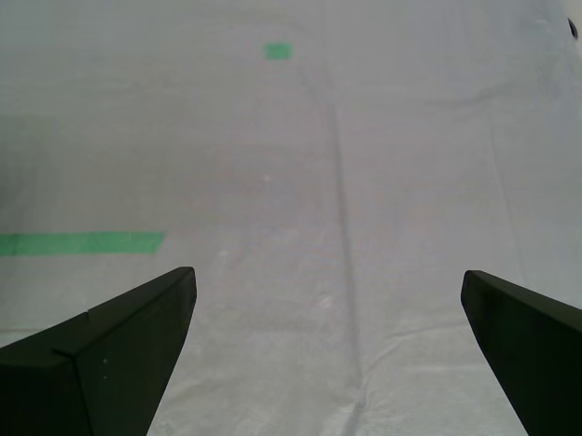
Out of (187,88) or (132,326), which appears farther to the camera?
(187,88)

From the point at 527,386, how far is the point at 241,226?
270mm

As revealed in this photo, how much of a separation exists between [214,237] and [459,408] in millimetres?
258

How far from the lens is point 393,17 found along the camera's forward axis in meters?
0.430

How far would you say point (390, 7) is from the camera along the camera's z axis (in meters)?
0.434

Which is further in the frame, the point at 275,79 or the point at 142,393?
the point at 275,79

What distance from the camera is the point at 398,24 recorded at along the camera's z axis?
42.7 cm

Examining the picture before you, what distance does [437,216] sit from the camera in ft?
1.175

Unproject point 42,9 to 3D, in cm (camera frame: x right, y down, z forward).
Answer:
(-25.3, -21.3, 37.0)

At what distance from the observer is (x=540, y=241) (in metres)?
0.362

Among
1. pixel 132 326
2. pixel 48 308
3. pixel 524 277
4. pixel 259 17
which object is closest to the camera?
pixel 132 326

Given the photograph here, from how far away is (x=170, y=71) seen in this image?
36.7 cm

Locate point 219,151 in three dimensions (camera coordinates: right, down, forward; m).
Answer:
(-0.068, -0.064, 0.348)

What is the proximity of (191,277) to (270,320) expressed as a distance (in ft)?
0.706

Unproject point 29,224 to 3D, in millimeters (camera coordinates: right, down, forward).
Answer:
(-221, 6, 306)

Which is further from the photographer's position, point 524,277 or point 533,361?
point 524,277

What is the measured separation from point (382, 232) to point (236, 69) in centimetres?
22.6

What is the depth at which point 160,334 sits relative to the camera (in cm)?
8.5

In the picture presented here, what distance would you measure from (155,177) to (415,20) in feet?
1.174

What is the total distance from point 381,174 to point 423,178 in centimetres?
4.7

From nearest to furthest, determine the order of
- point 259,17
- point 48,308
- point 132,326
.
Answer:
point 132,326, point 48,308, point 259,17

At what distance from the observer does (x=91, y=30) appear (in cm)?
37.1

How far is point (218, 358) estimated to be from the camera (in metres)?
0.294
